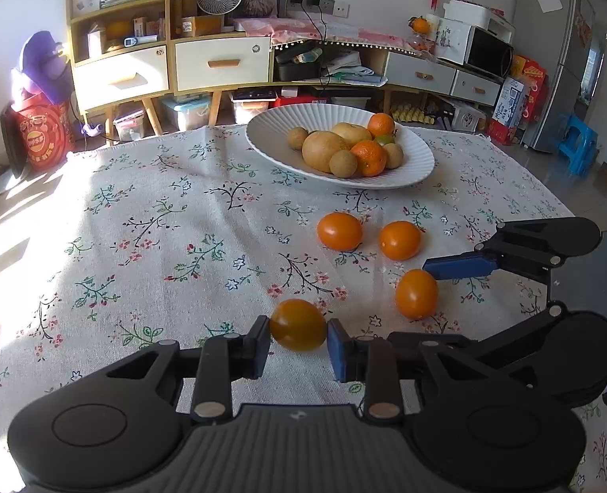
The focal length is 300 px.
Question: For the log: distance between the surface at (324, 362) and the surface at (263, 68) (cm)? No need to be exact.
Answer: 114 cm

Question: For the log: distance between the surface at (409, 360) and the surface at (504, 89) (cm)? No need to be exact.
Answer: 206 cm

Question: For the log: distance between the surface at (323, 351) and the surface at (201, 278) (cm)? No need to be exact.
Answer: 10 cm

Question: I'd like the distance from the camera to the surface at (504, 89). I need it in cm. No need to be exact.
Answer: 135 cm

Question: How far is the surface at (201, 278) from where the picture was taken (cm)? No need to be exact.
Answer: 20 cm

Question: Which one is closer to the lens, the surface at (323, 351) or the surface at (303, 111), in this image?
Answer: The surface at (323, 351)

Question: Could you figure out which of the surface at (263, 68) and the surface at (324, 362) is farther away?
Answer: The surface at (263, 68)

